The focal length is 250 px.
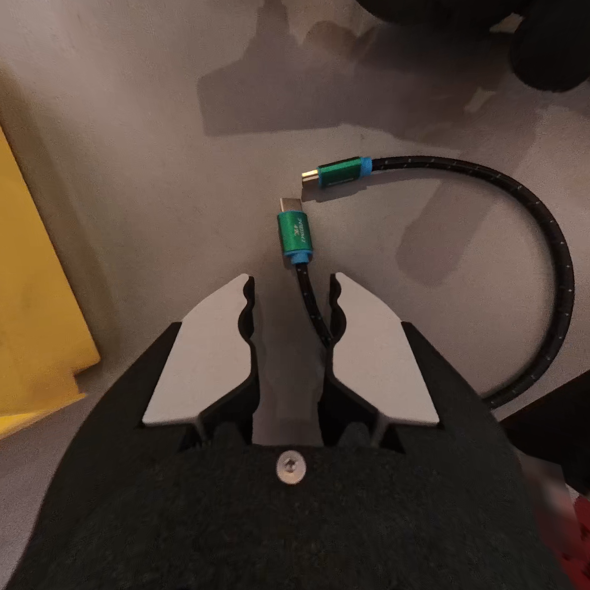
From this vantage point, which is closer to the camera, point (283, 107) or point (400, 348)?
point (400, 348)

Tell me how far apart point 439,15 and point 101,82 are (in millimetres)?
214

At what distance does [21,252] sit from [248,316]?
0.15 meters

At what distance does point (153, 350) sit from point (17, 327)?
0.10 m

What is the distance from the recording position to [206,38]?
17.4 cm

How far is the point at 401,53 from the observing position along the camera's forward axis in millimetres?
166

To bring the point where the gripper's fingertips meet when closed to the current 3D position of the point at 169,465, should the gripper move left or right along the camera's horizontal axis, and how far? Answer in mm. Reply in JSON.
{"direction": "left", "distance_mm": 24}

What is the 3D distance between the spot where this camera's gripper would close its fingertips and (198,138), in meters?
0.12

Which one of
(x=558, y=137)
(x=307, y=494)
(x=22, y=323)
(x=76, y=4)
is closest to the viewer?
(x=307, y=494)

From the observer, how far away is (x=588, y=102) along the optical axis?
0.16 meters

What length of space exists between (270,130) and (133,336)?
0.17 metres

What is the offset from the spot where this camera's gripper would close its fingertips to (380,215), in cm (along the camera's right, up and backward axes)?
(5.7, 4.2, -1.6)

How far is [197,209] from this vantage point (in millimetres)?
166

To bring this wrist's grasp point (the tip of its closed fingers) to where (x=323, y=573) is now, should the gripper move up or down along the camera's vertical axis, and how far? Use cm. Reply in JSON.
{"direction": "down", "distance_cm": 5.2}

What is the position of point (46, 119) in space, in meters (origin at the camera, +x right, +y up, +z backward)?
(-0.176, 0.124, -0.175)

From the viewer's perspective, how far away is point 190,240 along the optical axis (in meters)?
0.16

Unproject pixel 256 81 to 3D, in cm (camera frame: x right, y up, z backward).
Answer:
(-2.7, 14.6, -17.0)

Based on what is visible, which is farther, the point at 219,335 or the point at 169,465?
the point at 219,335

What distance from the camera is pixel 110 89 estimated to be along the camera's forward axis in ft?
0.57

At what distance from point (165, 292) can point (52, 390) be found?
0.237 feet

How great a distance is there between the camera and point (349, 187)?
0.16 meters

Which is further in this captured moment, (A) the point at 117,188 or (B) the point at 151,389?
(A) the point at 117,188

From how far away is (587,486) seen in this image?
0.16m

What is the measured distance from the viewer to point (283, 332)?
157 mm

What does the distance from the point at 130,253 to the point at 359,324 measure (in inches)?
6.22

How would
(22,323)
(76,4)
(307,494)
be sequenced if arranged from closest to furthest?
(307,494), (22,323), (76,4)

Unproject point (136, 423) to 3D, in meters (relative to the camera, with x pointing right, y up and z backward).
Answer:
(-0.038, -0.031, -0.060)
